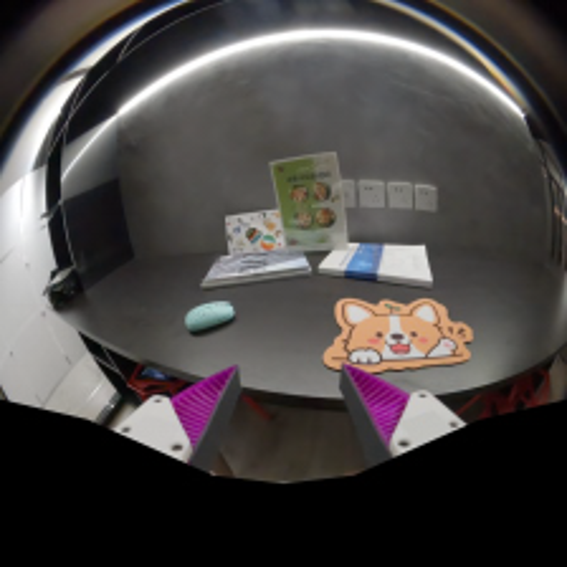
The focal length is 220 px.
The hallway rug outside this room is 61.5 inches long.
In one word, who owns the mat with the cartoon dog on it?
Unknown
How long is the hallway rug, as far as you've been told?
The hallway rug is 61.5 inches long.
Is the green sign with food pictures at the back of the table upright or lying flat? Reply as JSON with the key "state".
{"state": "upright"}
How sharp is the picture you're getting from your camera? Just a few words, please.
Slightly blurry, low resolution
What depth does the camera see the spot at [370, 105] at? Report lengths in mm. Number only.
517
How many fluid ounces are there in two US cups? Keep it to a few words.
16 fluid ounces
